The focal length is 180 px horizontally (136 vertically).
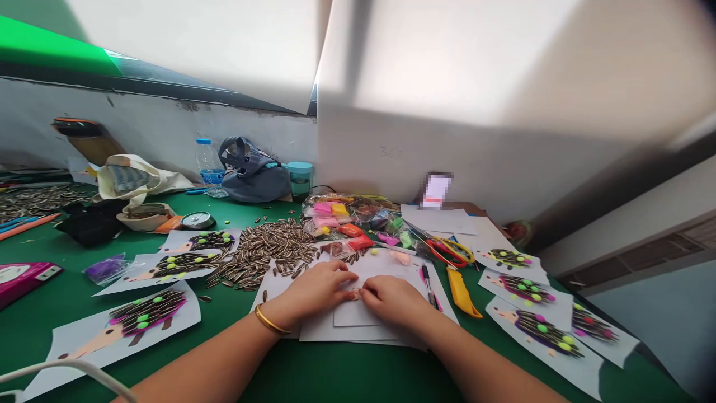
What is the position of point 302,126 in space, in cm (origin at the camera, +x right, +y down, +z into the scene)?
(-13.7, -29.2, 50.3)

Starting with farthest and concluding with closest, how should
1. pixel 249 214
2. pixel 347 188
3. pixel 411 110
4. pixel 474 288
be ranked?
pixel 347 188
pixel 249 214
pixel 411 110
pixel 474 288

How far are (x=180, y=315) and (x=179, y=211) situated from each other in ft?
1.262

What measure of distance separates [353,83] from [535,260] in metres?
0.714

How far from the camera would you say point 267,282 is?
34.6cm

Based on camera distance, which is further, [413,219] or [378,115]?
[413,219]

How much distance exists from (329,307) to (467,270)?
1.129ft

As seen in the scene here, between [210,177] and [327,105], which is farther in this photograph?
[210,177]

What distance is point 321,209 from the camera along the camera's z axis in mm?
492

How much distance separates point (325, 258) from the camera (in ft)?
1.345

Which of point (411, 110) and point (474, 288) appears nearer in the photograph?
point (474, 288)

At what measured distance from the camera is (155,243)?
40.5 cm

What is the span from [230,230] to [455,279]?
0.539 metres

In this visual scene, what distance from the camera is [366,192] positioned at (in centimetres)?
66.4

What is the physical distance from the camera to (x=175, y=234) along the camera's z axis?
16.19 inches

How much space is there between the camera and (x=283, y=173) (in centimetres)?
55.6

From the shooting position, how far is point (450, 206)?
2.115 ft

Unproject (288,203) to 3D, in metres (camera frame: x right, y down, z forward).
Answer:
(-0.214, -0.002, 0.610)

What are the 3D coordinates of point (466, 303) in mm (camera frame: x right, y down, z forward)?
(216, 245, 332)

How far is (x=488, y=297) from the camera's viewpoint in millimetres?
373

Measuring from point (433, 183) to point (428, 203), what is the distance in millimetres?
97

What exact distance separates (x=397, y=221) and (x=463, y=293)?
0.248m

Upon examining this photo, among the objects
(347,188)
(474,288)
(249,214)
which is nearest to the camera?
(474,288)
